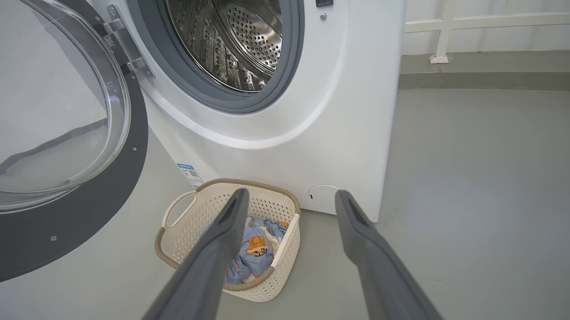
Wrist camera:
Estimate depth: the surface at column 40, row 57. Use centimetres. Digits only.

32.2

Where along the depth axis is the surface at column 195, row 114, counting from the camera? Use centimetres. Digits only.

48.8

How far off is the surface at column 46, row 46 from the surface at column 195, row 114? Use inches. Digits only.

10.0

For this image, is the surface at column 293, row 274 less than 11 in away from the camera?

No

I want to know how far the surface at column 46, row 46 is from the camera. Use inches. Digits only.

12.8

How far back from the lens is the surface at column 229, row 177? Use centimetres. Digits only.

59.2

